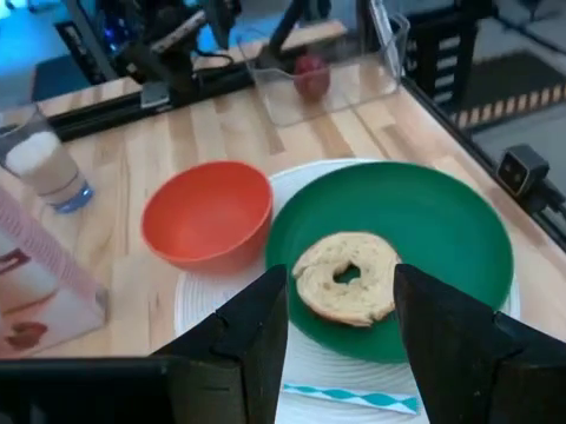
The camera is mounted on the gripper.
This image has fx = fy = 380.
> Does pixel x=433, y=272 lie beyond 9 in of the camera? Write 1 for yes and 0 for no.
1
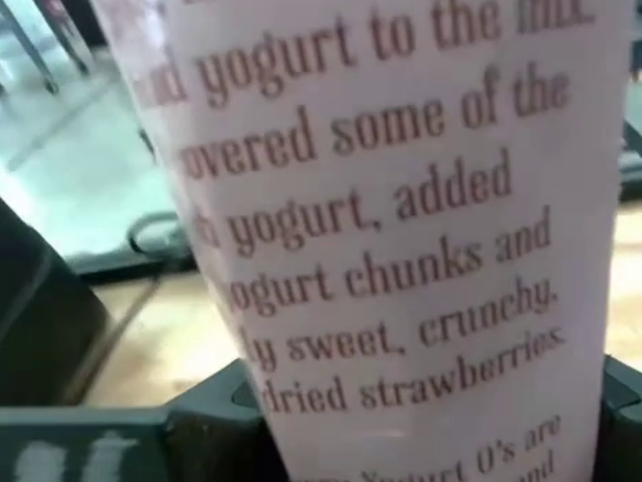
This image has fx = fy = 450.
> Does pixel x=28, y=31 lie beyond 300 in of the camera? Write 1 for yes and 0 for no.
0
